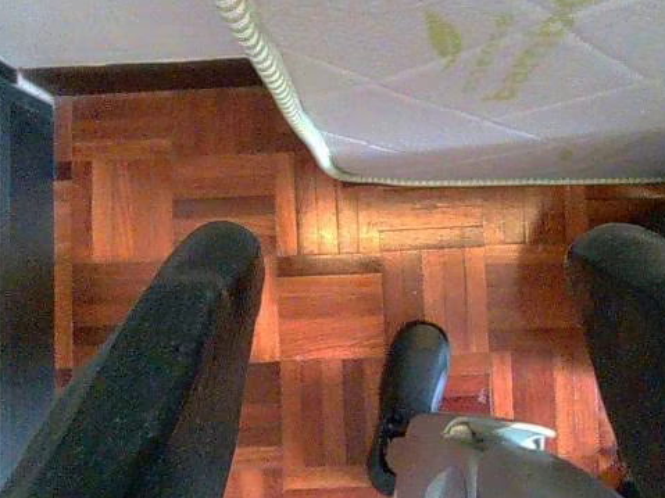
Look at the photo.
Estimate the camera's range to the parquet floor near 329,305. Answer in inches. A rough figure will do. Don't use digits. Twenty-six inches.
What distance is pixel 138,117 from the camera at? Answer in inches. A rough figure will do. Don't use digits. Twenty-seven inches.
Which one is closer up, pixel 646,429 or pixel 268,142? Pixel 646,429.
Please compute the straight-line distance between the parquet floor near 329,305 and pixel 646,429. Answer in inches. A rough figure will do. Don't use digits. Twenty-three inches.
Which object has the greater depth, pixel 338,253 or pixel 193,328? Pixel 338,253.
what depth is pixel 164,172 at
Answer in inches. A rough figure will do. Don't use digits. Twenty-seven inches.
